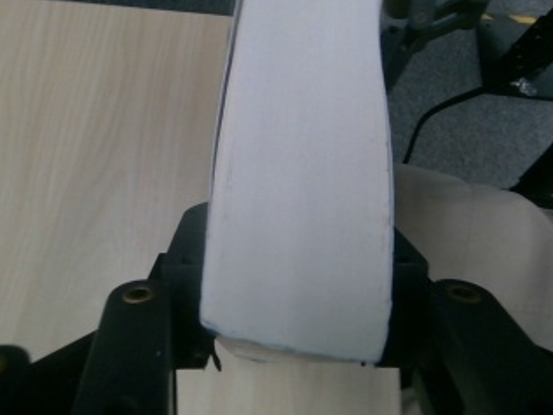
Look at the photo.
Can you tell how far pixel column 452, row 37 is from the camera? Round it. 141 centimeters
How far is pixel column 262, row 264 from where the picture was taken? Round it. 7 centimeters
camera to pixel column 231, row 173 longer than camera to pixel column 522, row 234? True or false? false
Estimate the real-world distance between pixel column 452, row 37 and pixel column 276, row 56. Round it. 157 centimeters
